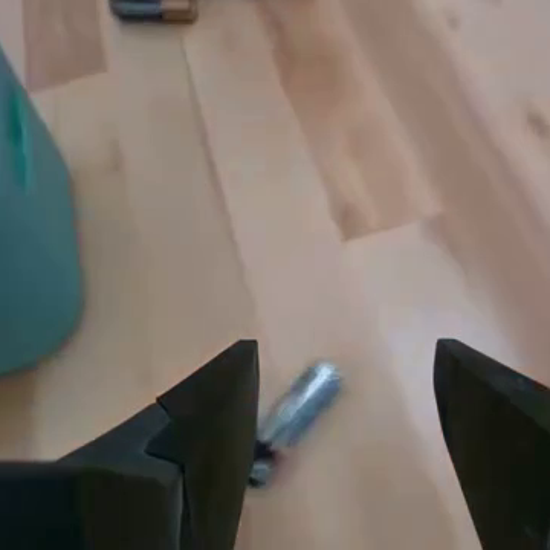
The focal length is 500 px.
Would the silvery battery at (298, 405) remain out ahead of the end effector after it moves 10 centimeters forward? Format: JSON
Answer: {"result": false}
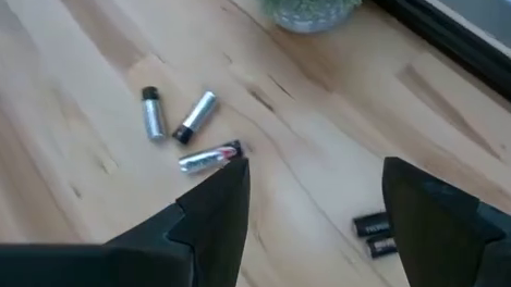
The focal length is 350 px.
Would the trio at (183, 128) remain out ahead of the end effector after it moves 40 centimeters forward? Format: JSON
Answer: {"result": false}
